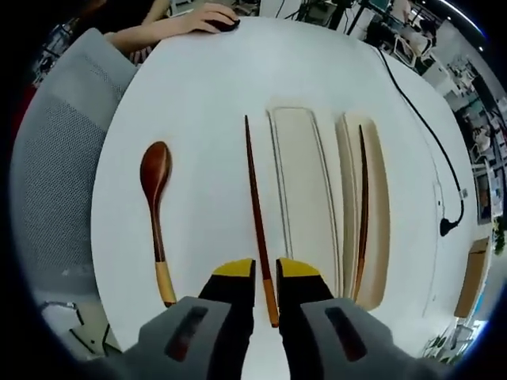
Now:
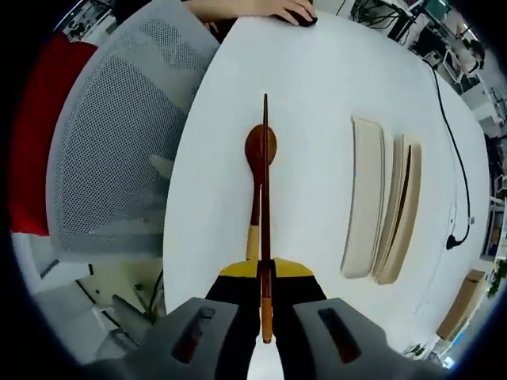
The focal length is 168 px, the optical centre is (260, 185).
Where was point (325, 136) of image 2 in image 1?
[231, 136]
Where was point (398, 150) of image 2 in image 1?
[341, 134]
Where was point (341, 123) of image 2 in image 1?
[252, 117]
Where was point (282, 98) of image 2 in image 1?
[182, 107]
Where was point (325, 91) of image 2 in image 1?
[232, 87]
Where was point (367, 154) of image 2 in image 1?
[294, 146]
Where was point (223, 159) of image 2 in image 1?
[124, 186]
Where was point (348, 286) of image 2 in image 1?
hidden
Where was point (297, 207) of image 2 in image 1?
[203, 232]
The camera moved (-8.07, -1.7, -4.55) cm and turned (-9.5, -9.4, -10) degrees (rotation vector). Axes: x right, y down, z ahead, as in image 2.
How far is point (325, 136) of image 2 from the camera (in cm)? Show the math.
In image 1: (231, 136)
Lens distortion: too large to triangulate
Depth by eye ≈ 21.2 cm
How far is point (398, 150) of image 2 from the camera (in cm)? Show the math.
In image 1: (341, 134)
Lens distortion: too large to triangulate
Depth by eye ≈ 19.8 cm
